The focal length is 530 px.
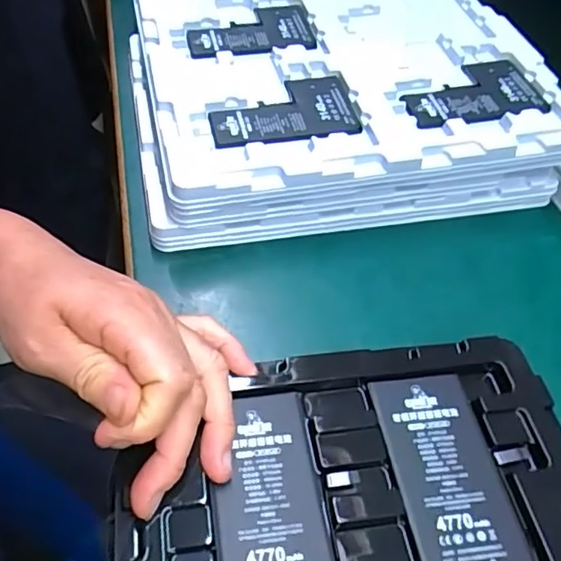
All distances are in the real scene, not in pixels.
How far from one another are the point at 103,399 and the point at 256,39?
0.947 feet

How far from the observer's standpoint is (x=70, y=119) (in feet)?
2.01

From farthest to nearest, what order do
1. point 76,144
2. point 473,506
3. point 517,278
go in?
1. point 76,144
2. point 517,278
3. point 473,506

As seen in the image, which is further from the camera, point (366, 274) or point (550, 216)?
point (550, 216)

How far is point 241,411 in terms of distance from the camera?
0.897 ft

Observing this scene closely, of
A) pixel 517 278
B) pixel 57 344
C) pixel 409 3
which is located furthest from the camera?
pixel 409 3

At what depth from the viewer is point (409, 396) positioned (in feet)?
0.95

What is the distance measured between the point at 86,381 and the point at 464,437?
0.19 meters

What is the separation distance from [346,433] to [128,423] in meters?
0.11

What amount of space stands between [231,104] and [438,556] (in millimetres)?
272

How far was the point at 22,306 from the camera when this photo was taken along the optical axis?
22.7cm

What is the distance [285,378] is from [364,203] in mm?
128

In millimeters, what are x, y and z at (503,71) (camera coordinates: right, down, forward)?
(161, -153, 393)

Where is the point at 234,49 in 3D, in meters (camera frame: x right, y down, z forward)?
(-0.034, -0.169, 0.375)

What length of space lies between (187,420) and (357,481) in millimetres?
87

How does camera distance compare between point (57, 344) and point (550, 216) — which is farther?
point (550, 216)

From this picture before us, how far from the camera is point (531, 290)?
352 mm

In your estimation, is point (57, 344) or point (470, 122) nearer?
point (57, 344)

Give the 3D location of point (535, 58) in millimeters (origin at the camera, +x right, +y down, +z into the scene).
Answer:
(182, -160, 390)

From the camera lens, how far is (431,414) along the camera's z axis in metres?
0.29

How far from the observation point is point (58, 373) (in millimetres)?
225

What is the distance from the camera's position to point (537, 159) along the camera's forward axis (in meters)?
0.35

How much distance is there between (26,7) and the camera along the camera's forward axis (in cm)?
51.5
